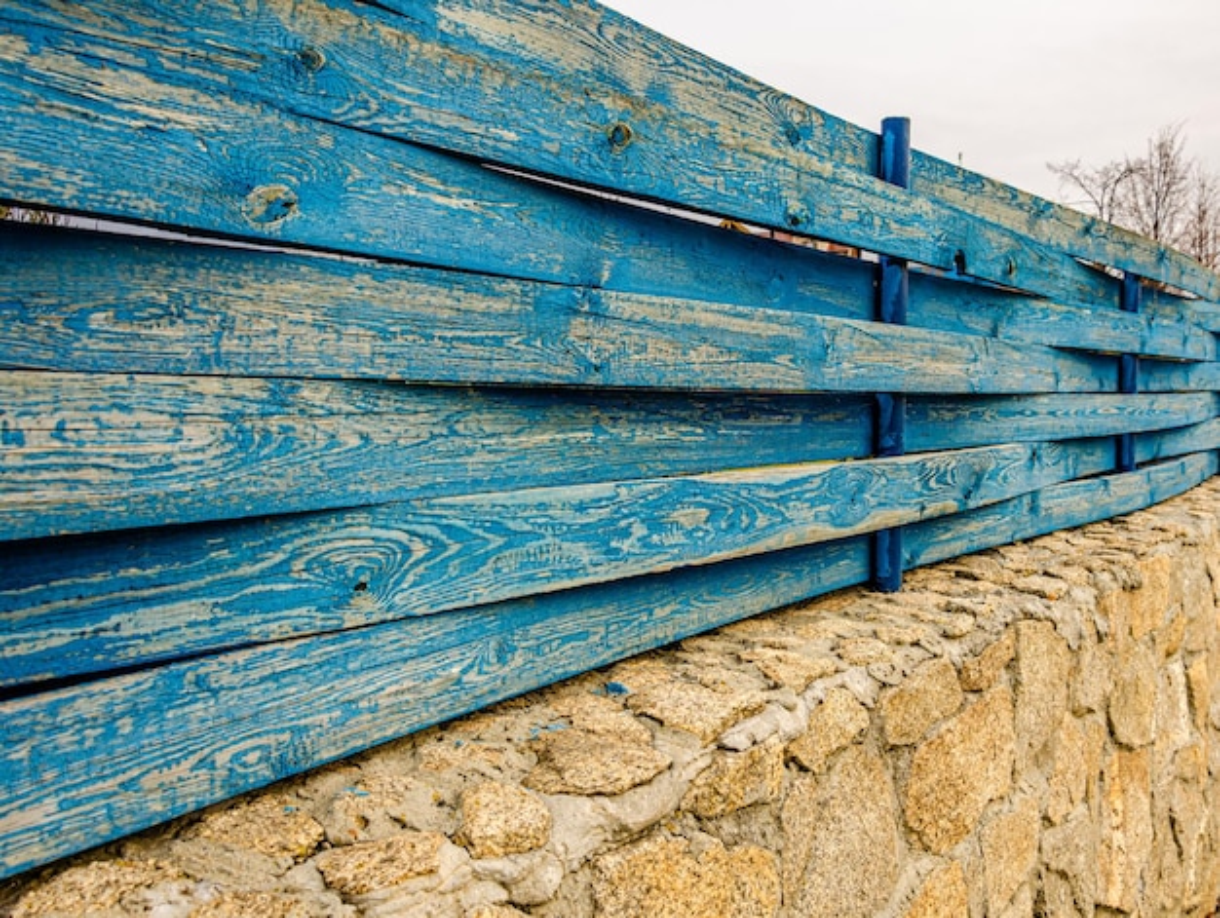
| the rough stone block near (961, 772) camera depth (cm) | 258.1 |
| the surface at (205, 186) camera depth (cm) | 176.2 |
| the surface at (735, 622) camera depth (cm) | 251.8 |
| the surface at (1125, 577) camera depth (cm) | 320.3 |
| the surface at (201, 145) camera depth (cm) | 175.6 |
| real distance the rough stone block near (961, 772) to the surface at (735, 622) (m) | 0.531 |
